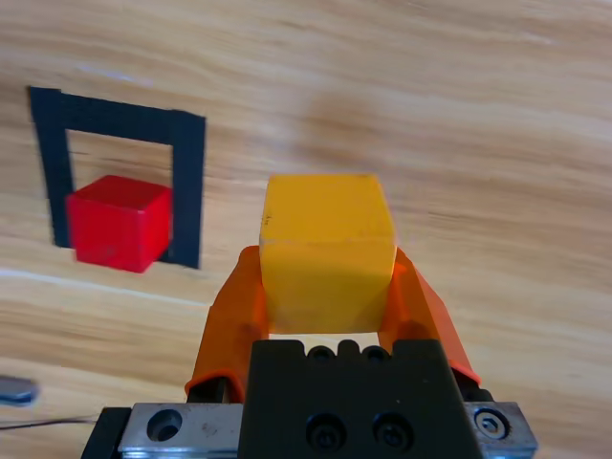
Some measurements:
(1) Would you say the red cube @ (119, 223) or the point at (261, 404) is farther from the camera?
Solution: the red cube @ (119, 223)
(2) depth of the point at (484, 359) relative to the yellow cube @ (326, 248), how much more
Solution: around 166 millimeters
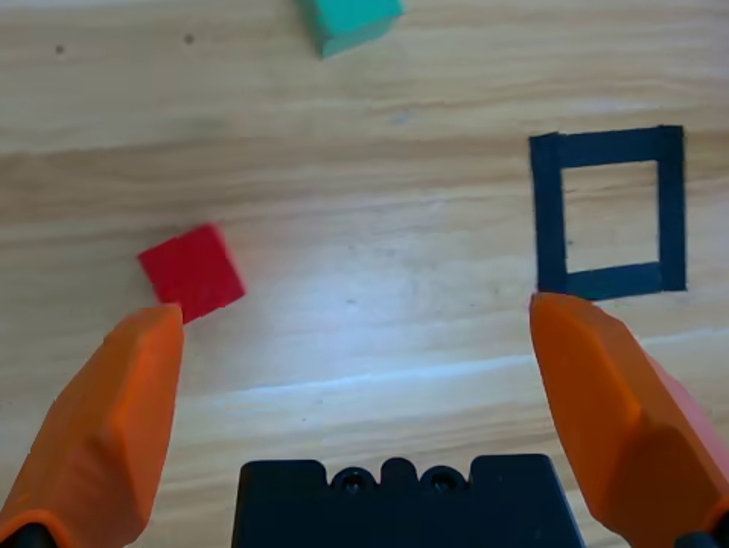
(3) Would you say the point at (145, 159) or the point at (531, 483) is farther from the camera?
Solution: the point at (145, 159)
(4) depth of the point at (299, 410) relative to the point at (277, 538), how much more
Solution: around 272 millimeters
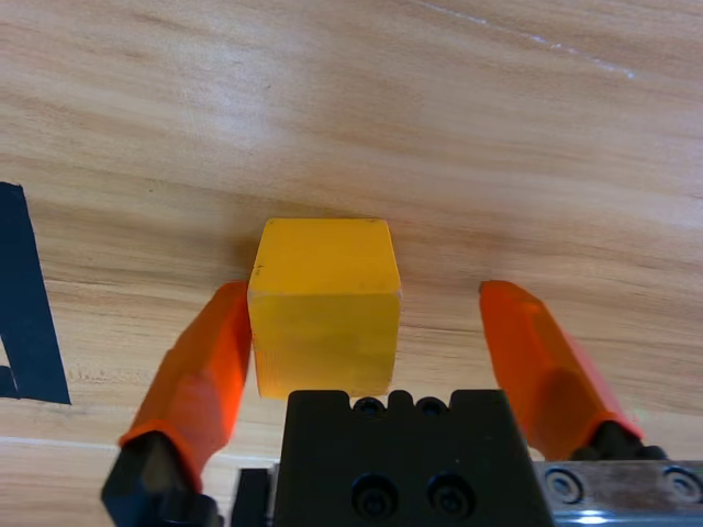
(5) Would you say the yellow cube @ (326, 302) or the point at (611, 190) is farther from the camera?
Solution: the point at (611, 190)
(6) depth of the point at (554, 242) relative to the point at (280, 120), how much more
Solution: around 27 millimeters
